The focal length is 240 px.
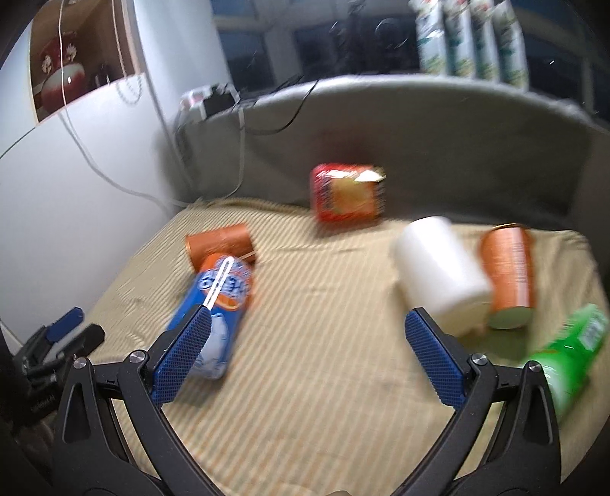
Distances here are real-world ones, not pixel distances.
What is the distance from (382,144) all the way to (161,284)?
0.410m

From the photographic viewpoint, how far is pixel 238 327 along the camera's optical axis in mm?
239

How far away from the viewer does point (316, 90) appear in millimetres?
303

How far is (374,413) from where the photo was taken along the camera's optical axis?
0.142 m

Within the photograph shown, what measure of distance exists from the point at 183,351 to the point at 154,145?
0.589 metres

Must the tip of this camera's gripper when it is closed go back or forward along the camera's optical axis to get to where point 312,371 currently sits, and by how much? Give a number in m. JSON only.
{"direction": "forward", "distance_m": 0.056}

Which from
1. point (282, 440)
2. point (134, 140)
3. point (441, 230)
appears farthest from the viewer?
point (134, 140)

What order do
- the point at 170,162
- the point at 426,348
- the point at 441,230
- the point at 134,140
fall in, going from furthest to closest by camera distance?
the point at 170,162, the point at 134,140, the point at 441,230, the point at 426,348

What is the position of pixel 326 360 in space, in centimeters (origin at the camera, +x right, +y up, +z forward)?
(1.8, -10.7, 19.1)

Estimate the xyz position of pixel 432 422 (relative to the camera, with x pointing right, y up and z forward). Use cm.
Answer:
(9.7, -13.8, 12.0)

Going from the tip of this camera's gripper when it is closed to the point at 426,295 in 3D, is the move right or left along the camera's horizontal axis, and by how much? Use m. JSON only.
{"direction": "right", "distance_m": 0.091}

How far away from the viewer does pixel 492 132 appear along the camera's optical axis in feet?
0.746

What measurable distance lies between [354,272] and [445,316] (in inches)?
5.30

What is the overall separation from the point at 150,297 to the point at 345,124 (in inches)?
15.80

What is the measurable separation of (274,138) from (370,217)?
21.0 cm

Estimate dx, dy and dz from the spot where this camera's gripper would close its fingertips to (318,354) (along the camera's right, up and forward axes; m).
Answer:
(0.010, -0.067, 0.069)

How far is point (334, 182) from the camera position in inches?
11.85

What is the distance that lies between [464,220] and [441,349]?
316 mm

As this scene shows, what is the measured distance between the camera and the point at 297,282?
0.903ft

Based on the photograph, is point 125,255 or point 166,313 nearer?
point 166,313

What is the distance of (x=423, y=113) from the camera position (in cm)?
26.2

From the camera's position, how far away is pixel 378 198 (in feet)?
0.991

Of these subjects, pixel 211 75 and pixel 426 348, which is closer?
pixel 426 348

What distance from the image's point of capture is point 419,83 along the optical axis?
0.787 feet

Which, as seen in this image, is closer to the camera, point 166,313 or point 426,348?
point 426,348

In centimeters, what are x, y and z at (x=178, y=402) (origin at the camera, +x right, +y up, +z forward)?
(-12.9, -16.3, 16.9)

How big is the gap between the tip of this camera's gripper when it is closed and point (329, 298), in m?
0.122
